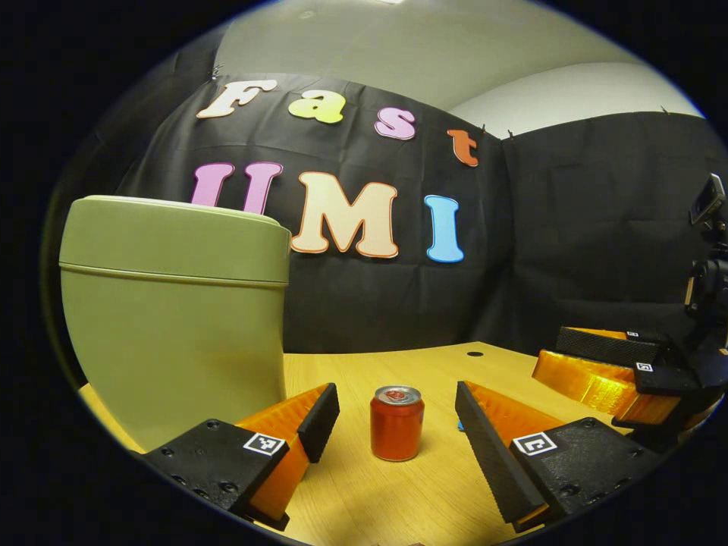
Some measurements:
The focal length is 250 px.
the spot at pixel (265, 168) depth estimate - 64.7 centimetres
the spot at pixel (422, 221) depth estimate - 82.4 centimetres
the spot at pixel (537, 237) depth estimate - 84.6 centimetres
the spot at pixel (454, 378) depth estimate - 48.9 centimetres
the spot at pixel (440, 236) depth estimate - 84.3 centimetres
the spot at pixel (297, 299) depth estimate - 68.2 centimetres
